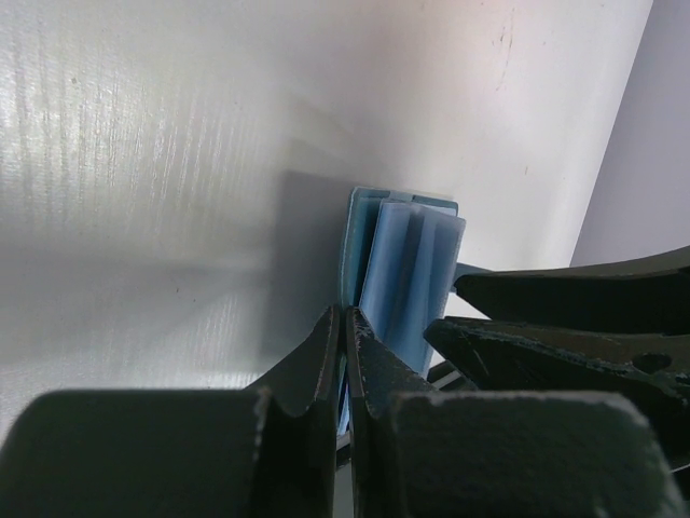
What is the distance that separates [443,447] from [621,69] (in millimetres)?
721

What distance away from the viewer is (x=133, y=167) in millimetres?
109

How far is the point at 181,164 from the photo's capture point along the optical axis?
0.119 m

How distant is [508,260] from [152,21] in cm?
36.4

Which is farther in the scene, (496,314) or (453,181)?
(453,181)

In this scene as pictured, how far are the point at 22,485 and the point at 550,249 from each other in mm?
583

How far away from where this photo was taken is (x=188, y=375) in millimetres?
142

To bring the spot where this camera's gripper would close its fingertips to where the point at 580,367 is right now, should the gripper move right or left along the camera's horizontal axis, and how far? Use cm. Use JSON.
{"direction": "right", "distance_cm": 7.6}

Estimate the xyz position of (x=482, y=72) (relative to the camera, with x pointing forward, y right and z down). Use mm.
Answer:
(251, 80, -115)

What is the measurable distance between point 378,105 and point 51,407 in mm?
173

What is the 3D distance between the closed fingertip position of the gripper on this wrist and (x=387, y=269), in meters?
0.023

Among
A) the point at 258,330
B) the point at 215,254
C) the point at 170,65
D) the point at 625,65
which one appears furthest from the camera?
the point at 625,65

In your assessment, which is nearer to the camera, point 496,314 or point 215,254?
point 215,254

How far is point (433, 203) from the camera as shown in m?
0.236

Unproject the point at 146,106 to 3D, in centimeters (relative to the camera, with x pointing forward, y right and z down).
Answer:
(10.7, -5.2, -4.1)

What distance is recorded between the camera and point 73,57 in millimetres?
92

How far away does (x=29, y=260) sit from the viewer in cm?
9.7

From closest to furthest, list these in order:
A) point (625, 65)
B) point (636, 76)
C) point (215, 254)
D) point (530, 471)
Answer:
point (530, 471), point (215, 254), point (625, 65), point (636, 76)

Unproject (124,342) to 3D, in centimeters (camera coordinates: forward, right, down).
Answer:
(12.1, -6.4, 2.2)

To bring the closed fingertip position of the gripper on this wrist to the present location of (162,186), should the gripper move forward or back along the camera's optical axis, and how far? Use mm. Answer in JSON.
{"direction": "back", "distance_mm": 33}

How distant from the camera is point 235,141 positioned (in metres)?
0.131

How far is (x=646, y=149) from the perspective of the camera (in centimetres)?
65.3

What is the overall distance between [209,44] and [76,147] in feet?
0.150

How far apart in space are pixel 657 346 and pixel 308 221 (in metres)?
0.122

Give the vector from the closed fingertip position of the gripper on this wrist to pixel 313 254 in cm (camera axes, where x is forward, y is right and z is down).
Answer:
(2.7, -1.3, -2.2)

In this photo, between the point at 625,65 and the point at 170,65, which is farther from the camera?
the point at 625,65

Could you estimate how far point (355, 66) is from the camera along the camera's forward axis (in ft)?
0.537
